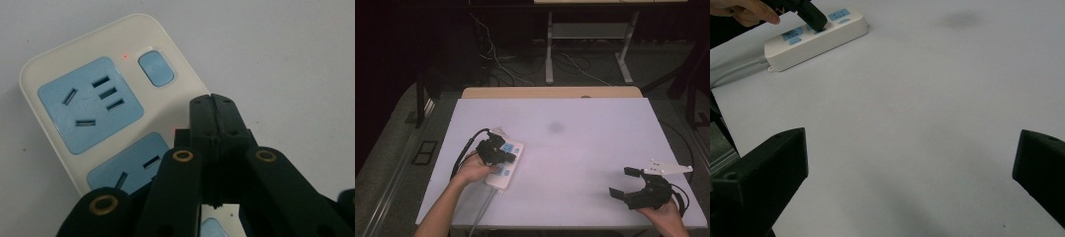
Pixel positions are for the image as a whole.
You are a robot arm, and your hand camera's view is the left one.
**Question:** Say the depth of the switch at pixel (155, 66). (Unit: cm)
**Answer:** 12.0 centimetres

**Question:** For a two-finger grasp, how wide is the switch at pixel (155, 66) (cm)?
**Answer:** 1.1 centimetres

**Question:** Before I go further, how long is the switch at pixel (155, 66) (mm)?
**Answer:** 18 millimetres

